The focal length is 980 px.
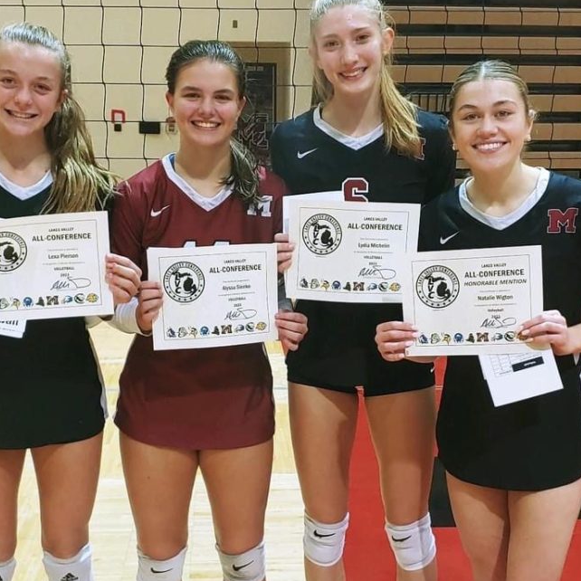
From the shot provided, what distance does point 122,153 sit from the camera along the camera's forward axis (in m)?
12.4

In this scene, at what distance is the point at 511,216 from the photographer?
1945 mm

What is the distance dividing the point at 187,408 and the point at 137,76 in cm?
1105

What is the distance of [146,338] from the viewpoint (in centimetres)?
208

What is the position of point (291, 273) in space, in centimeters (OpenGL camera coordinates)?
(0, 3, -209)

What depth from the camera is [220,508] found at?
2.14 metres

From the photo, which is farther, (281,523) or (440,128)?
(281,523)

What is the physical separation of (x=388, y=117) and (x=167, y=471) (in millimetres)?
900

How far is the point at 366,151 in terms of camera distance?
2.14m

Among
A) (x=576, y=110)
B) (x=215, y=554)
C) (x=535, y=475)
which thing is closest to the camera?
(x=535, y=475)

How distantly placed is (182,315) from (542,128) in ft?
34.2

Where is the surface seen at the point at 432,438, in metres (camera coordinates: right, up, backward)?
(0.32, -0.33, -2.20)

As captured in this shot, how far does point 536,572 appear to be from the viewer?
1902 millimetres

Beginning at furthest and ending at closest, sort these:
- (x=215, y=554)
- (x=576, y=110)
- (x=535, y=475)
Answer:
(x=576, y=110) > (x=215, y=554) > (x=535, y=475)

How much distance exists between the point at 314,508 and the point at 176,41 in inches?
419

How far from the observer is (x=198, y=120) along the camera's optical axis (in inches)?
79.7

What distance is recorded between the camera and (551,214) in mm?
1928

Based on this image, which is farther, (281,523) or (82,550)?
(281,523)

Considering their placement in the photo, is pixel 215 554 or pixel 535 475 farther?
pixel 215 554

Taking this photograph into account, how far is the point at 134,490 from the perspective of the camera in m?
2.10

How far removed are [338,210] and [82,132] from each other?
1.84 feet

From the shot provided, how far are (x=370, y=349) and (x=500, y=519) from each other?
0.45m

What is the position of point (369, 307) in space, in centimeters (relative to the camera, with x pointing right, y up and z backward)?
(17, -4, -215)
